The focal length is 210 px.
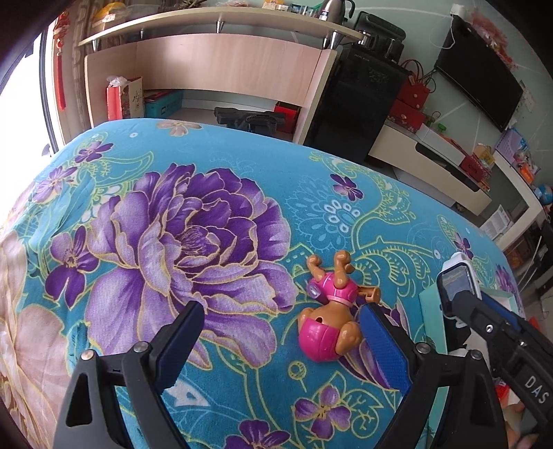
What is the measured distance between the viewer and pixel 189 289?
0.14 meters

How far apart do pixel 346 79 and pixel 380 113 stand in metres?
0.26

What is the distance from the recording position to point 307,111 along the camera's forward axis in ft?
2.50

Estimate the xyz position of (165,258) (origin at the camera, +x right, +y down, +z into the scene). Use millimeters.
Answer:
(-90, 12, 149)

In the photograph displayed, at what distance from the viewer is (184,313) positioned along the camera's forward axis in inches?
3.69

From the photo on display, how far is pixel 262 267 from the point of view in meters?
0.17

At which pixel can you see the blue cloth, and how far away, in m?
(207,242), 0.169 m

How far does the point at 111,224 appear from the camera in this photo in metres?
0.15

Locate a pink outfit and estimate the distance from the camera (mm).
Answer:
(342, 292), 135 mm

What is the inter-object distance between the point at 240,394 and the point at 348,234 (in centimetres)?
17.5

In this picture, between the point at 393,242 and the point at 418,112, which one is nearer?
the point at 393,242

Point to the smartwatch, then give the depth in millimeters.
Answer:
[456, 276], 112 millimeters

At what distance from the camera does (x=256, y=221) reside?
193 millimetres

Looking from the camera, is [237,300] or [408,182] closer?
[237,300]

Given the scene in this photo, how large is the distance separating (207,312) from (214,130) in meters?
0.26

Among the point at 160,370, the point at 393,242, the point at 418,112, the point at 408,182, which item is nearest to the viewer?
the point at 160,370

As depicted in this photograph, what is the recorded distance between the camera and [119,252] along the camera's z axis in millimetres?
138

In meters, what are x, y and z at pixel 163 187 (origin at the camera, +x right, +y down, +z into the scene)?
(-0.120, -0.058, 0.189)

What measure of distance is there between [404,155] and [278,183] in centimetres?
123.9

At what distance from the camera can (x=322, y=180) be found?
0.815 ft
